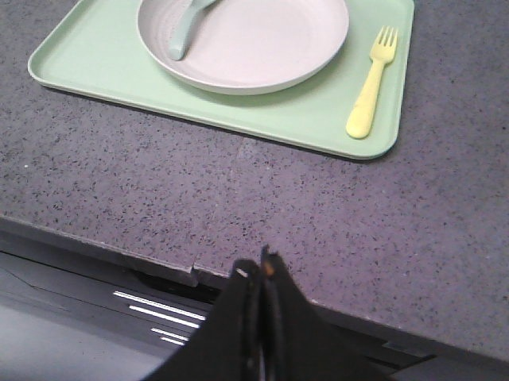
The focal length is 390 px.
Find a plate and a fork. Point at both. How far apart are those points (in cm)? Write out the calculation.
Plate: at (253, 47), depth: about 43.1 cm
Fork: at (359, 121), depth: about 36.7 cm
Offset in the image plane: about 13.5 cm
Depth offset = 43.1 - 36.7 = 6.4 cm
Distance = sqrt(offset in the image plane^2 + depth offset^2) = sqrt(13.5^2 + 6.4^2) = 14.9 cm
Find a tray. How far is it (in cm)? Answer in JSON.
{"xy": [92, 55], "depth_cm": 42.4}
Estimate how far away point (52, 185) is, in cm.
33.9
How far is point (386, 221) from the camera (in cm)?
32.3
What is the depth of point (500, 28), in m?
0.456
